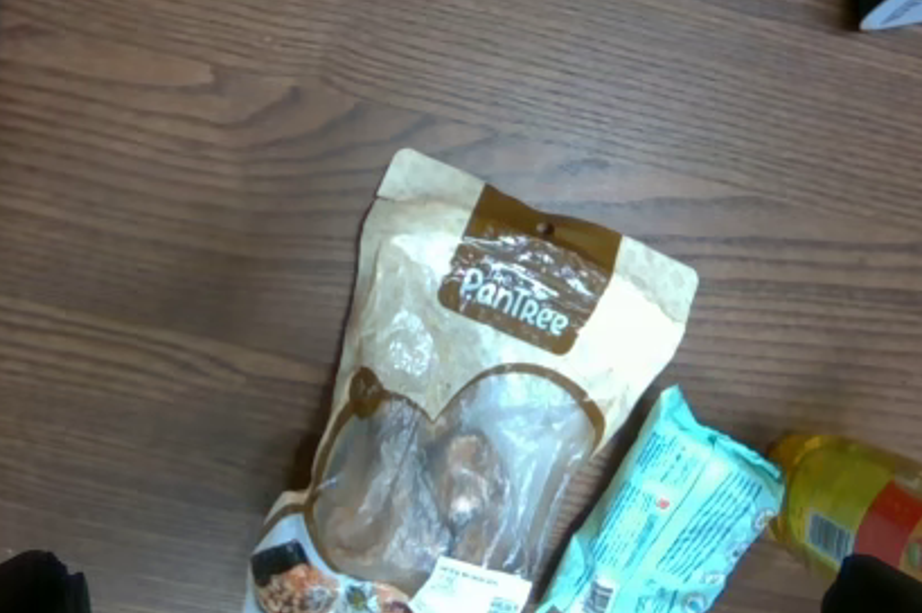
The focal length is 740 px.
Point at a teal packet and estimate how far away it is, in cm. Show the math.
Location: (679, 517)
Opposite edges: (603, 500), (728, 577)
Size in the image = √((728 − 603)² + (577 − 500)²) = 147 px
True size ≈ 7.2 cm
Distance = focal length × true size ÷ size in the image = 740 × 7.2 ÷ 147 = 36.2 cm
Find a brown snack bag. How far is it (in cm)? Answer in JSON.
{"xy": [519, 309], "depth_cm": 33.7}
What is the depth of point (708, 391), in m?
0.36
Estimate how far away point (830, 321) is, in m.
0.36
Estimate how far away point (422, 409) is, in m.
0.32
